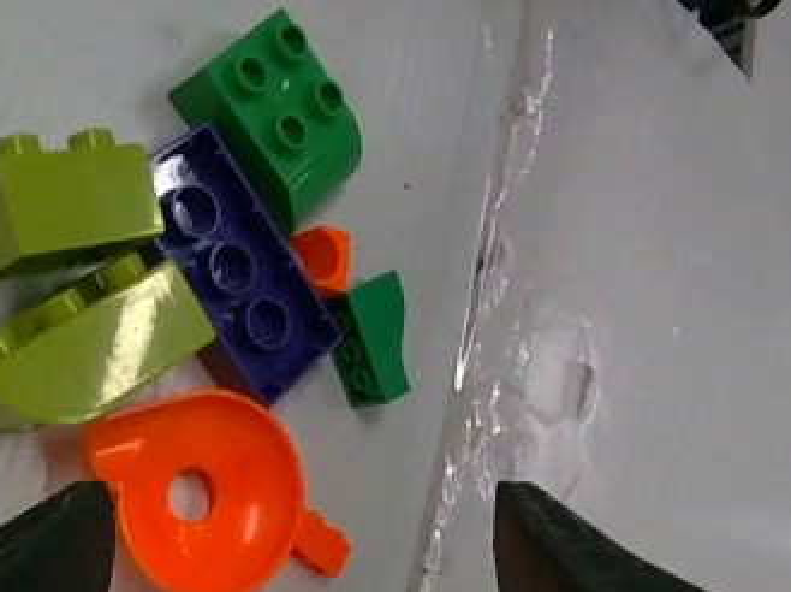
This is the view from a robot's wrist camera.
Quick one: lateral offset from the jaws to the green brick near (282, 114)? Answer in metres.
Close to 0.006 meters to the left.

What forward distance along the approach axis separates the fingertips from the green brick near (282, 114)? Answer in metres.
Roughly 0.112 meters ahead of the tips.

